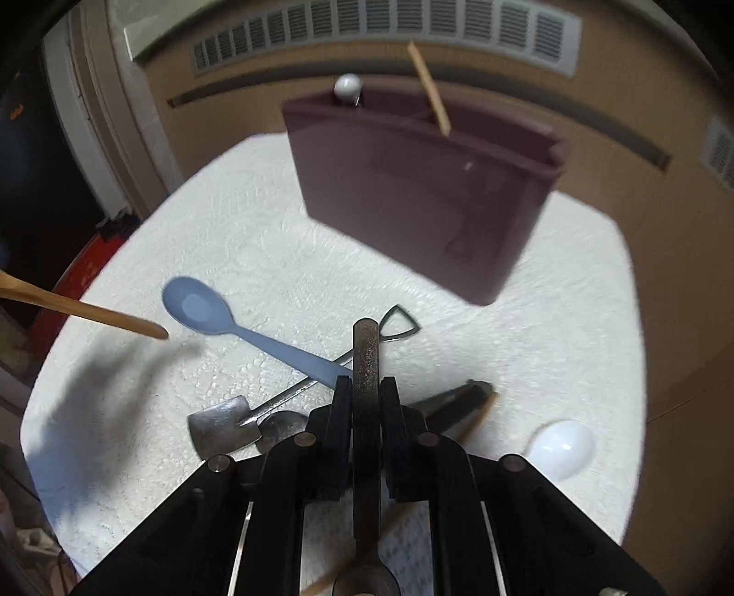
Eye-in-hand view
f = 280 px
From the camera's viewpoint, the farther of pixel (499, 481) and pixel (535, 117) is pixel (535, 117).
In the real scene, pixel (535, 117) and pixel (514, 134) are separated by 15.4cm, point to point.
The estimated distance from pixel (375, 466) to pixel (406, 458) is 3.8cm.
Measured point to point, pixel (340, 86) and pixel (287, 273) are 15.6cm apart.
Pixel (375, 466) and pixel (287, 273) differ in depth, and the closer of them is pixel (375, 466).
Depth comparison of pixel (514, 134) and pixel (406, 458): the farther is pixel (514, 134).
